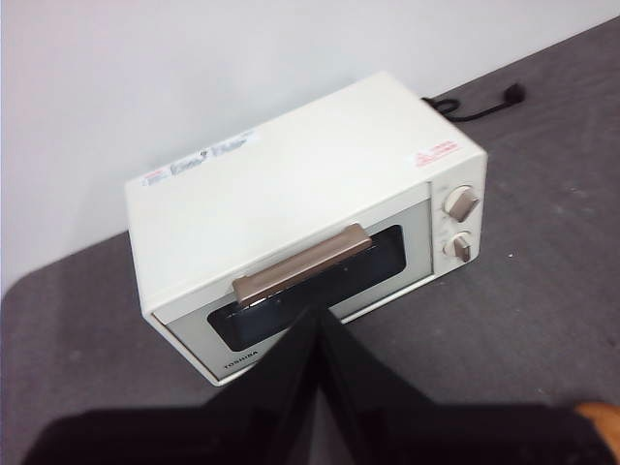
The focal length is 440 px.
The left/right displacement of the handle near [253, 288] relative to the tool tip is 59 millimeters left.
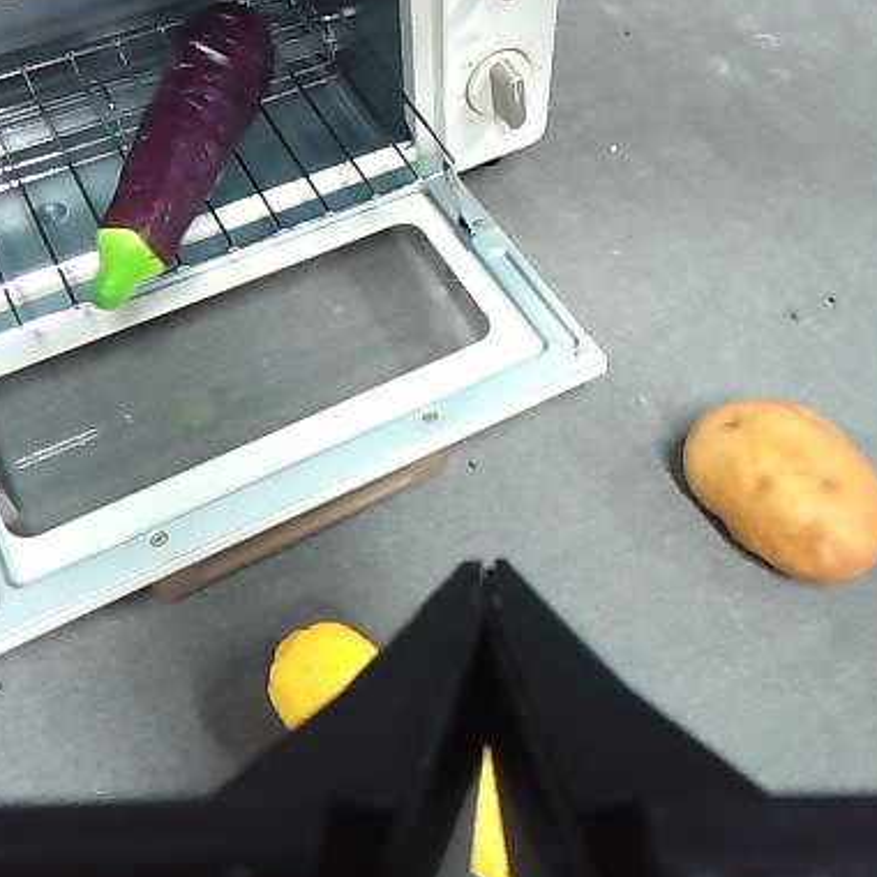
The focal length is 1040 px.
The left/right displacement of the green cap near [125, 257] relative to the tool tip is 147 millimeters left.
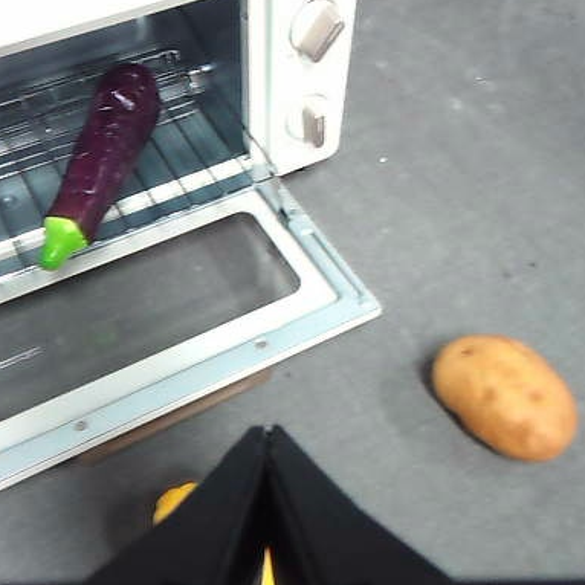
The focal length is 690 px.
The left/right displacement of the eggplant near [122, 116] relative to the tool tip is 99 millimeters left.
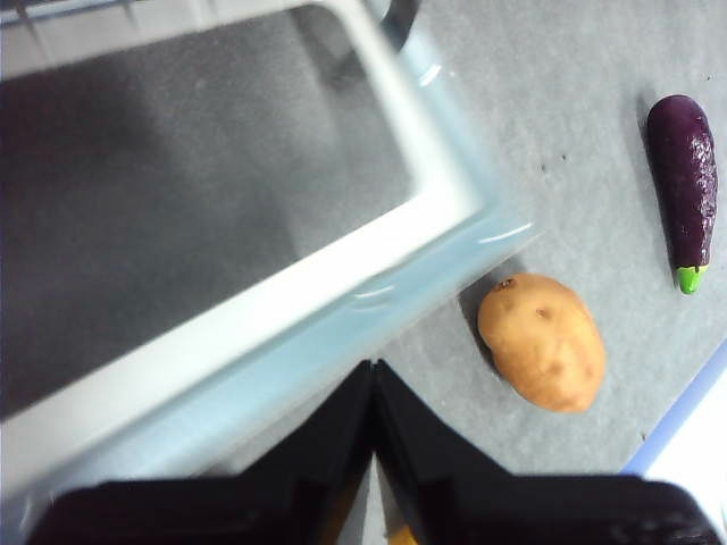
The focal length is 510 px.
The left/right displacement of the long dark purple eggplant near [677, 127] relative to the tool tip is 245 millimeters right.
